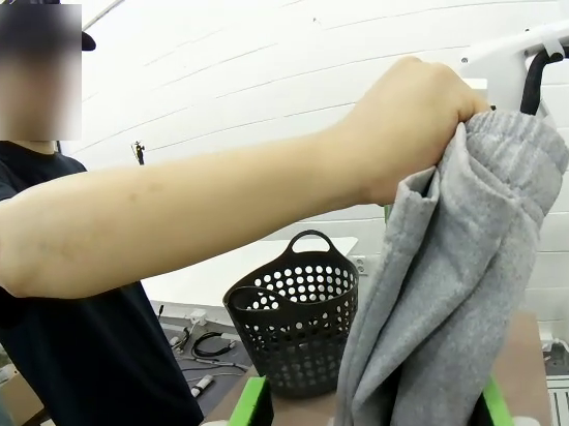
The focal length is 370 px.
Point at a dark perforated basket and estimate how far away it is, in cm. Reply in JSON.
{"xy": [292, 309], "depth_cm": 54.9}
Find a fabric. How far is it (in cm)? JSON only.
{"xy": [94, 356], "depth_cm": 49.4}
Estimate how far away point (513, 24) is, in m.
1.245
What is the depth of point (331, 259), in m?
0.720
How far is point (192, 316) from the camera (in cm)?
275.4
